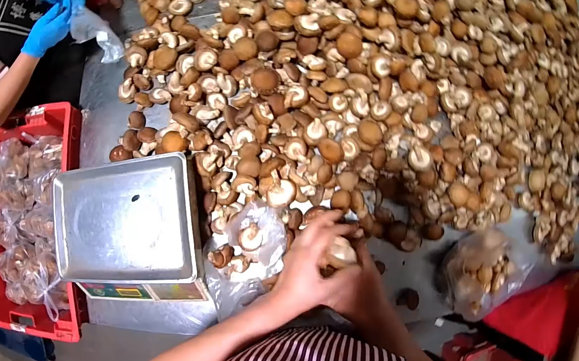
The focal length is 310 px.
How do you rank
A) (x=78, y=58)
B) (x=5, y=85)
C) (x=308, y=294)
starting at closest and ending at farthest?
(x=308, y=294) → (x=5, y=85) → (x=78, y=58)

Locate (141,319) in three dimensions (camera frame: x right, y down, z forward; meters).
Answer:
(-0.347, 0.338, 0.616)

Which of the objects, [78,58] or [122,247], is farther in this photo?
[78,58]

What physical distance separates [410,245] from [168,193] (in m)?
0.502

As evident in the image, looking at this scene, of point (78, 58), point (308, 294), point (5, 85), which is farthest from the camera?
point (78, 58)

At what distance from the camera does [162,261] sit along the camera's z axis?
0.524 metres

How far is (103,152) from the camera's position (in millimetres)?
664

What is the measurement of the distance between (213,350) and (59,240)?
1.477 feet

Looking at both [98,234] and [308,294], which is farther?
[98,234]

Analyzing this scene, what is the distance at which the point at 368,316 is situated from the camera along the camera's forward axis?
1.367ft

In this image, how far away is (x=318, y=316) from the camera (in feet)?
2.005

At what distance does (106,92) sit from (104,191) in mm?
301

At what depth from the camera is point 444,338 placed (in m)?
1.395

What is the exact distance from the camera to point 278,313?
0.388 meters

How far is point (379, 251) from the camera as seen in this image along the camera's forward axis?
2.048ft

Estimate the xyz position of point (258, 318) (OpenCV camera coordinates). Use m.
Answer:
(-0.038, 0.187, 0.381)

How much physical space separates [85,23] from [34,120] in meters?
0.310

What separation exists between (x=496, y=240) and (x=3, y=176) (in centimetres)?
132.4

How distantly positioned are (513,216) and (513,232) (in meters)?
0.045

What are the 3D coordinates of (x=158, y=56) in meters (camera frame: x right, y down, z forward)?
(-0.297, -0.292, 0.621)

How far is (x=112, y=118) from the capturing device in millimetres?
672

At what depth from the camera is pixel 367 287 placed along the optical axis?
1.436 feet
